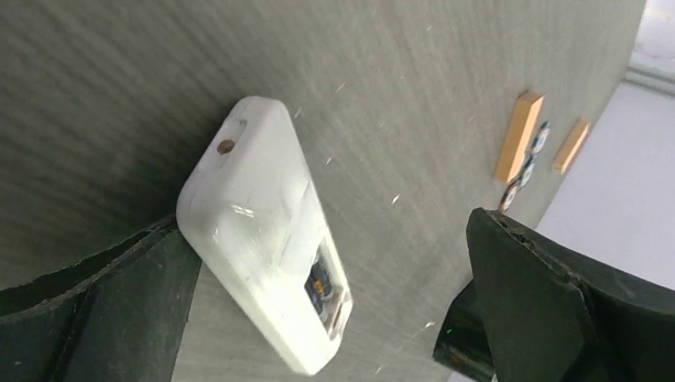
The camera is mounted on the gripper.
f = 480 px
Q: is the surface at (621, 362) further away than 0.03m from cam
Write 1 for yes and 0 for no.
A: 1
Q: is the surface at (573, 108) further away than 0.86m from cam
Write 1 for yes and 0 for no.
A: 0
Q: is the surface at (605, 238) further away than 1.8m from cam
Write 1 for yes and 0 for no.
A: 0
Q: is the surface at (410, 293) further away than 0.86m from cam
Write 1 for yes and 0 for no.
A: 0
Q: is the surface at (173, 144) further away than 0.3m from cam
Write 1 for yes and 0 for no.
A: 0
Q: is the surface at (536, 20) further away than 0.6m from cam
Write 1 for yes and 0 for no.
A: 0
